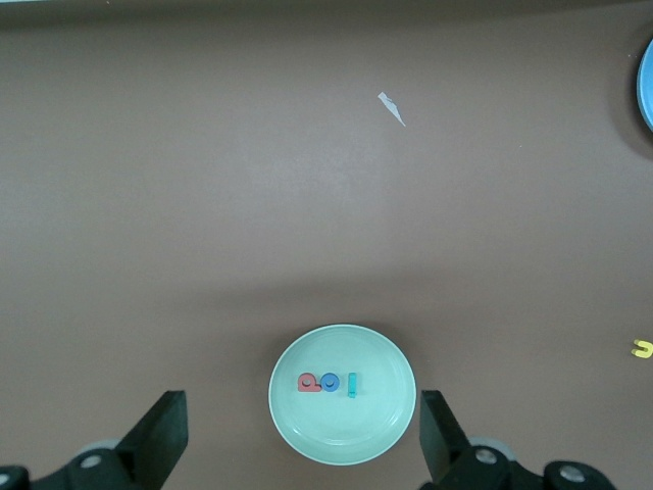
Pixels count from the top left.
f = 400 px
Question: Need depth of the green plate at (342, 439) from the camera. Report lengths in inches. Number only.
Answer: 21.7

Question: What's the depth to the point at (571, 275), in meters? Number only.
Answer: 0.547

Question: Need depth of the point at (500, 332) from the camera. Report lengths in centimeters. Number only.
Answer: 55.2

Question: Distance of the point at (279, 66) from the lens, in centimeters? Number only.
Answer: 51.7

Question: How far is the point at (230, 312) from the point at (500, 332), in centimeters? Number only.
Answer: 37.8

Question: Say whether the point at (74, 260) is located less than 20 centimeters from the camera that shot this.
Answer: no

